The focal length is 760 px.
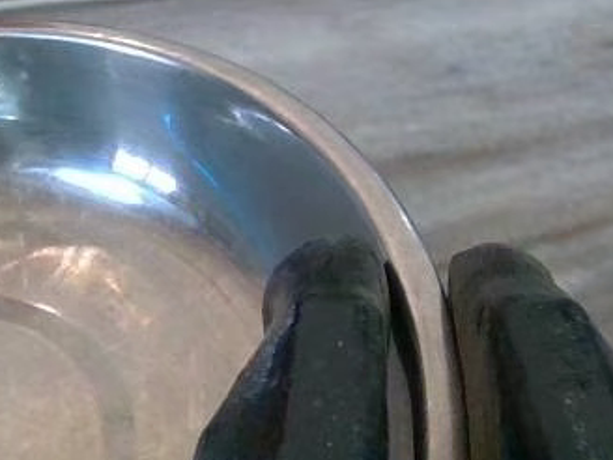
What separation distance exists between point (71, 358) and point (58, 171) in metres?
0.045

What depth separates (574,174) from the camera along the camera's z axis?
0.198 metres

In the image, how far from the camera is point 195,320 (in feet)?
0.479

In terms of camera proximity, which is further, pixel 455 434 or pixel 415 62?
pixel 415 62

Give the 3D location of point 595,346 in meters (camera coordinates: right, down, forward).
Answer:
(0.028, 0.011, 0.071)

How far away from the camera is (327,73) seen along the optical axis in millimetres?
230

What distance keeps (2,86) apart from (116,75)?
2.6cm

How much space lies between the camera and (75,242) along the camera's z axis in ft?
0.523

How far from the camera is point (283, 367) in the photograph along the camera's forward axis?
7.0cm

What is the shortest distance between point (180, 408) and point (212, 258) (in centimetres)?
3.3

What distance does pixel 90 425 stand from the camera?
0.131 meters

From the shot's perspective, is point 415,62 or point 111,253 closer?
point 111,253

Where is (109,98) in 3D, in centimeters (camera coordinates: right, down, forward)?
(-4.0, -2.7, 15.7)

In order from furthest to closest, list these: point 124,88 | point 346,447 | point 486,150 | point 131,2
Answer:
point 131,2
point 486,150
point 124,88
point 346,447

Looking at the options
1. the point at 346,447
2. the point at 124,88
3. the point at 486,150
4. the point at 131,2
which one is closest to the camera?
the point at 346,447

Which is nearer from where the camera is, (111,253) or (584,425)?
(584,425)

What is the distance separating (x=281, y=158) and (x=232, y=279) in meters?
0.028

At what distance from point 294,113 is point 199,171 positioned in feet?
0.094

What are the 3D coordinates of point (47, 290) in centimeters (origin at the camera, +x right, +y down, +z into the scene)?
(-5.1, 1.2, 15.3)

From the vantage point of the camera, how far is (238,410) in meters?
0.068

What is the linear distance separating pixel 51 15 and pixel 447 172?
5.55 inches

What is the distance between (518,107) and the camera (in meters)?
0.222

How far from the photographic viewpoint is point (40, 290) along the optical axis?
15.3cm
